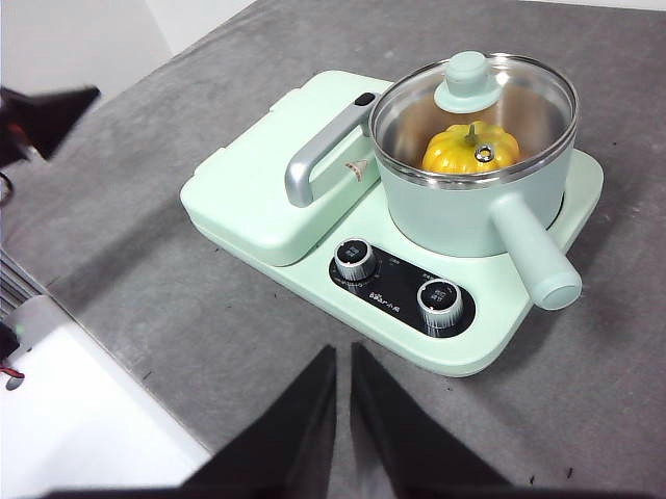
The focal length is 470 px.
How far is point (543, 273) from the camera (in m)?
0.29
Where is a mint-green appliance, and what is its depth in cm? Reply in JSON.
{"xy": [447, 311], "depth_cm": 34.3}
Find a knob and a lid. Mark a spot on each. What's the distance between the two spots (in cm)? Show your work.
Knob: at (355, 257), depth ≈ 39.3 cm
Lid: at (514, 93), depth ≈ 38.7 cm
Difference across the image ≈ 18.8 cm
Depth difference = 39.3 − 38.7 = 0.6 cm
Distance = √(difference across the image² + depth difference²) = √(18.8² + 0.6²) = 18.8 cm
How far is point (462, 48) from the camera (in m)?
0.70
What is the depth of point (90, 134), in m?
0.80
